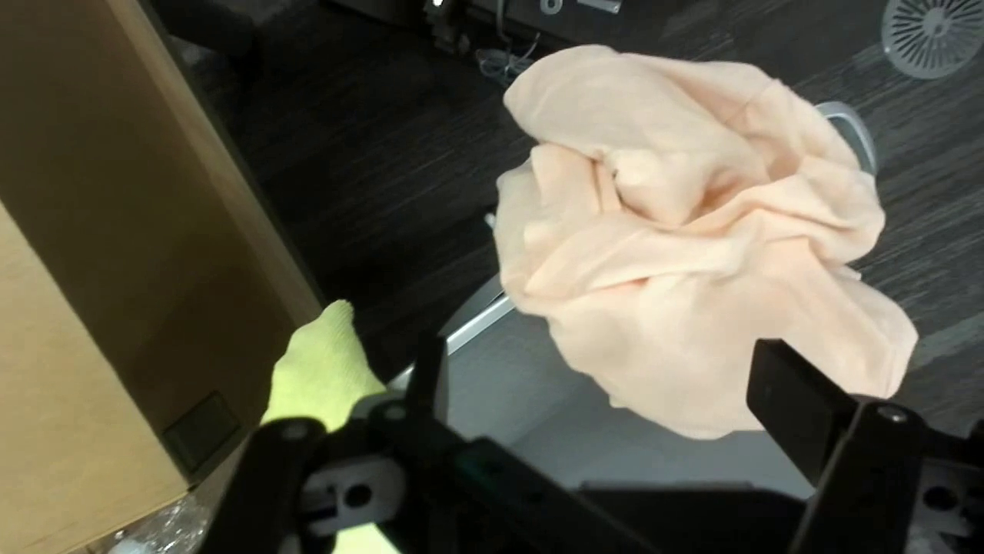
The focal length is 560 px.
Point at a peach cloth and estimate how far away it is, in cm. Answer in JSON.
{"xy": [707, 253], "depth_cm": 20.9}
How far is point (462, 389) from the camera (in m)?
0.288
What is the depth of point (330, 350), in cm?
26.9
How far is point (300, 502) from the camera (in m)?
0.090
